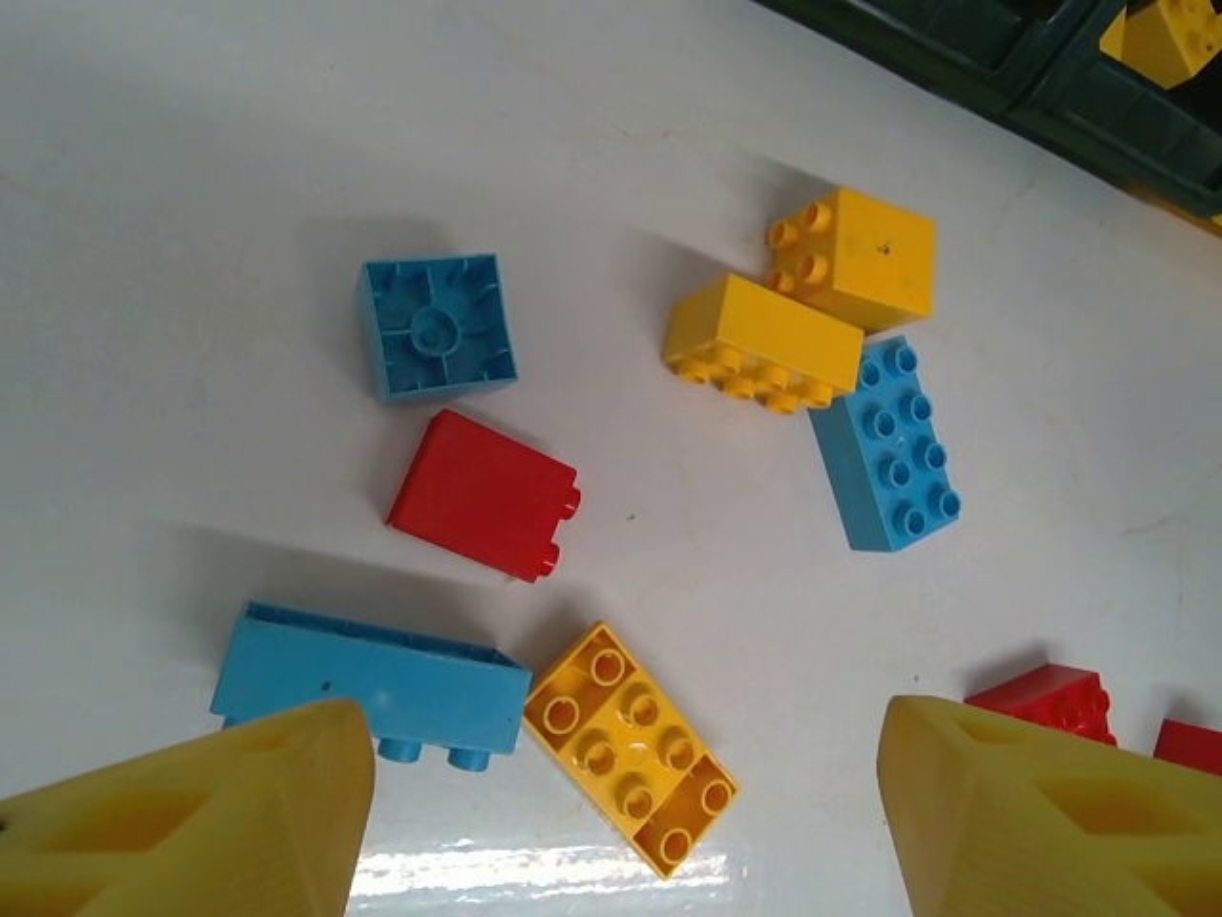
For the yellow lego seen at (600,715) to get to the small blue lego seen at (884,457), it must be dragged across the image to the right.
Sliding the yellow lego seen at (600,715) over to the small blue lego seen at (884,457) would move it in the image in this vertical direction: up.
